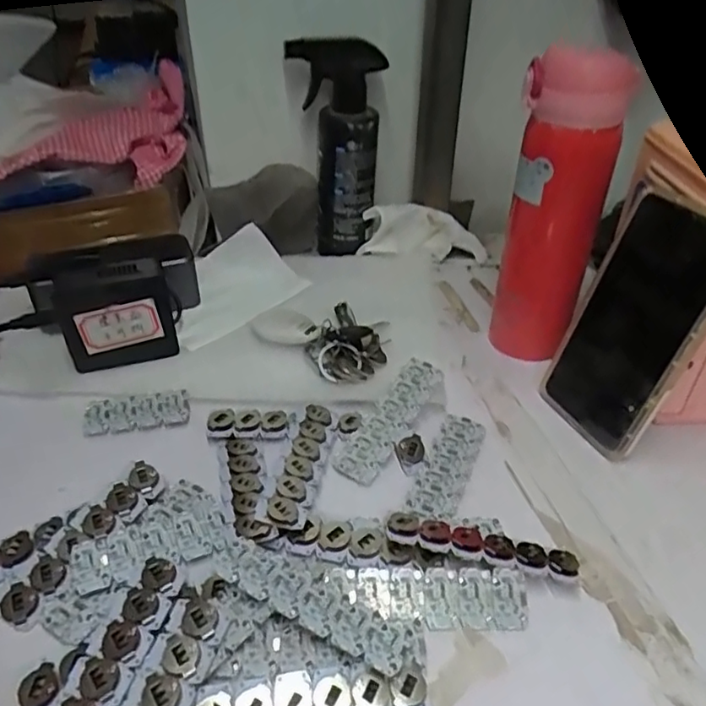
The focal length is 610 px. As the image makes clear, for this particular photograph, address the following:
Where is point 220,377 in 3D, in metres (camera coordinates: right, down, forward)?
(-0.101, 0.019, 0.464)

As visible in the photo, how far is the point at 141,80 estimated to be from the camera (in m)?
0.81

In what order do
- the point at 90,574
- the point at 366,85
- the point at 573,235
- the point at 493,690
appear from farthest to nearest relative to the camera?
the point at 366,85
the point at 573,235
the point at 90,574
the point at 493,690

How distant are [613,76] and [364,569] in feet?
1.11

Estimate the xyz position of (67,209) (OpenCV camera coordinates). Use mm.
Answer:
(-268, -136, 570)

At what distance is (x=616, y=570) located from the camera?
0.35 metres

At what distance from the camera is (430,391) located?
1.451 feet

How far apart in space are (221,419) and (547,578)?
9.10 inches

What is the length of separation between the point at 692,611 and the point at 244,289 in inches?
16.07

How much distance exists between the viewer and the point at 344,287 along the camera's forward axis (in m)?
0.57

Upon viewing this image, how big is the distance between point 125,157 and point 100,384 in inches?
12.46

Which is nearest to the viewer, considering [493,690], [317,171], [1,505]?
[493,690]

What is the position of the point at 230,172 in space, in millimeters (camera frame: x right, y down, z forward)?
(-143, -210, 704)

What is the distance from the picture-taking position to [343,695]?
284mm

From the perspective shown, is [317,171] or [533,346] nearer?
[533,346]

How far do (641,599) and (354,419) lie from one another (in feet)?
0.68

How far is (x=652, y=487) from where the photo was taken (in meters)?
0.40

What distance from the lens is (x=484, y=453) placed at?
1.362ft

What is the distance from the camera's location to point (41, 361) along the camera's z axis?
19.06 inches

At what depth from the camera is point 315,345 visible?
0.48 m

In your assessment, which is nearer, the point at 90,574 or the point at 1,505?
the point at 90,574

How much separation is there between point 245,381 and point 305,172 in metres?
0.25

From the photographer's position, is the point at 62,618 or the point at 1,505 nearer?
the point at 62,618
